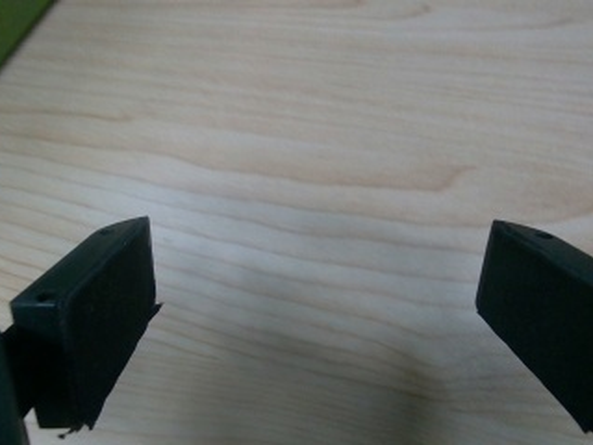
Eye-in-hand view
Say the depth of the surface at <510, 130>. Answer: approximately 16.1 centimetres
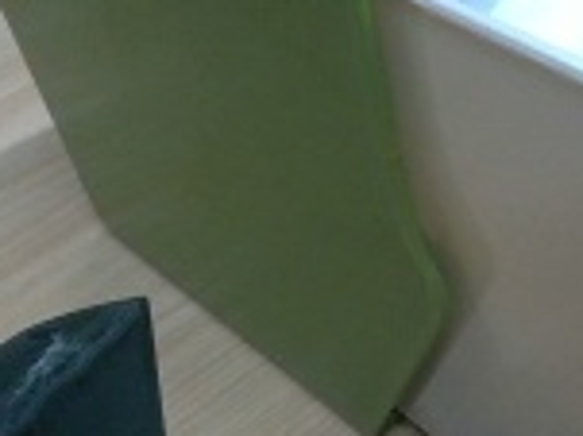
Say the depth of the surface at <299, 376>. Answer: approximately 20.6 centimetres
